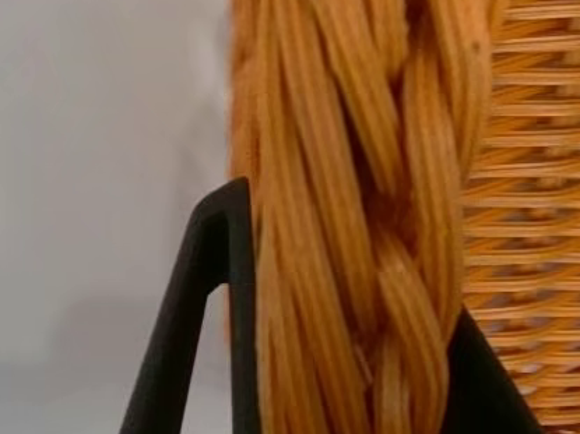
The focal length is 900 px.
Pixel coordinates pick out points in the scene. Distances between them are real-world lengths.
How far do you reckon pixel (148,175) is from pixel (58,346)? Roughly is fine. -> 4 centimetres
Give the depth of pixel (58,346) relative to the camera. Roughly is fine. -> 18 centimetres
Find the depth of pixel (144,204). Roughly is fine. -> 17 centimetres
